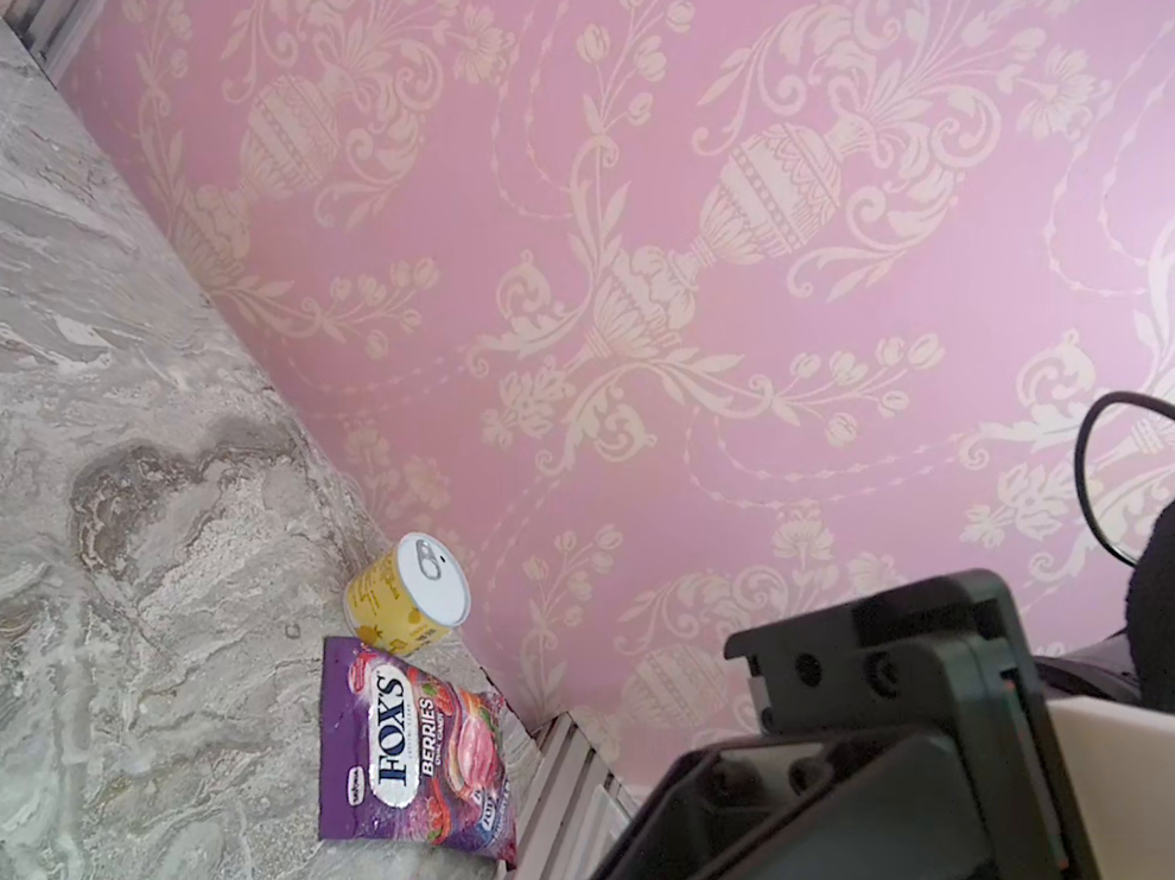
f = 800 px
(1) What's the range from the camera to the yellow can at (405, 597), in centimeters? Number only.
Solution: 58
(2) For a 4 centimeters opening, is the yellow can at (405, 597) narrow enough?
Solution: no
